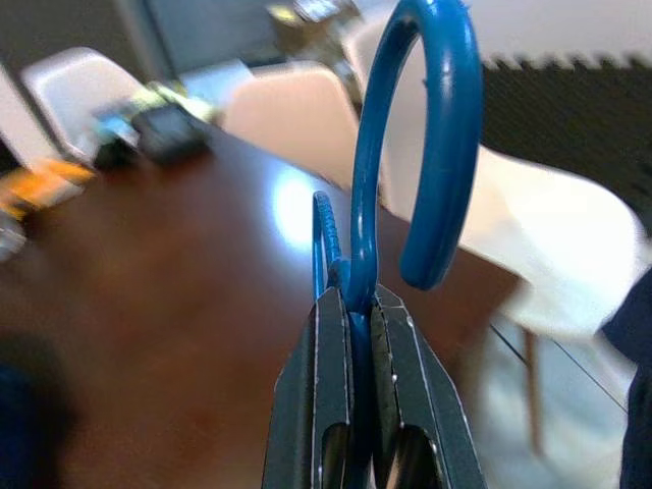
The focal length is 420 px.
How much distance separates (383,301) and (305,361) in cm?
2.3

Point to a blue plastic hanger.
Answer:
(449,142)

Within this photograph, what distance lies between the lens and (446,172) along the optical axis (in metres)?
0.065

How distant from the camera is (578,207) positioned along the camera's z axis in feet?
2.745

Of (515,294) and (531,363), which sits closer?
(515,294)

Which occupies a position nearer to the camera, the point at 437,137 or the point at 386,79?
the point at 437,137

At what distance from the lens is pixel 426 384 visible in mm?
71

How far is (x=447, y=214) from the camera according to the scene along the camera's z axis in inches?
2.61

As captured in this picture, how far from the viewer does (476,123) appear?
0.064 meters

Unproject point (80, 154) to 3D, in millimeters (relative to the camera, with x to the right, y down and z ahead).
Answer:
(-431, -154, 716)

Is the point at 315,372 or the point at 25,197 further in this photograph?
the point at 25,197

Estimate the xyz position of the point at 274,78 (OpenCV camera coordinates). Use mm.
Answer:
(-106, -318, 802)

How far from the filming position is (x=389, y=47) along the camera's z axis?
91mm

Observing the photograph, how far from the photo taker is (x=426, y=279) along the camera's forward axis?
0.070 metres

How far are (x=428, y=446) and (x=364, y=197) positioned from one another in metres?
0.056

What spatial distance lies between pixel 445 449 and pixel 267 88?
82.9cm

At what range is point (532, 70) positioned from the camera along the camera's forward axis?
1.033 meters

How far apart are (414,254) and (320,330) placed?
0.084 ft
